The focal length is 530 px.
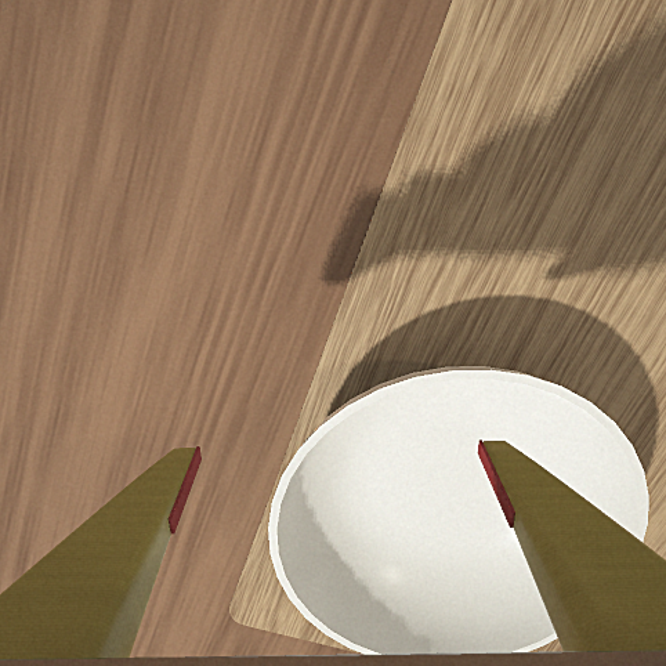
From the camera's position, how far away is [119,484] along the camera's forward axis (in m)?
0.216

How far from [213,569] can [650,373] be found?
7.75 inches

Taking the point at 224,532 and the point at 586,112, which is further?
the point at 224,532

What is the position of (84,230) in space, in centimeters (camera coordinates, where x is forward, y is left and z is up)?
(17.8, 8.4, 3.5)

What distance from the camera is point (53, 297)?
0.187 metres

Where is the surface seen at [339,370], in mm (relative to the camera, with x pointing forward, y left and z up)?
(197, -2, -14)

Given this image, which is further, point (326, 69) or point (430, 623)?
point (430, 623)

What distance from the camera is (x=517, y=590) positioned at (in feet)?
0.698

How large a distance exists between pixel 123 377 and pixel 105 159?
7.8 centimetres

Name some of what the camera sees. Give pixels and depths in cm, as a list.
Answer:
- bowl (430,511): 21.6 cm

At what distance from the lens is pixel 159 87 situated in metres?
0.162

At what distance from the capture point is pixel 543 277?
0.184 meters

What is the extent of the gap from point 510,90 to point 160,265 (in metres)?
0.126

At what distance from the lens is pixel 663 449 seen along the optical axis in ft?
0.692

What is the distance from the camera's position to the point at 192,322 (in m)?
0.191

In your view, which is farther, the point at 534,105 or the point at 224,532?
the point at 224,532

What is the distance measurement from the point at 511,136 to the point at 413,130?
3.1 cm

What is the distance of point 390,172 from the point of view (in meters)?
0.171
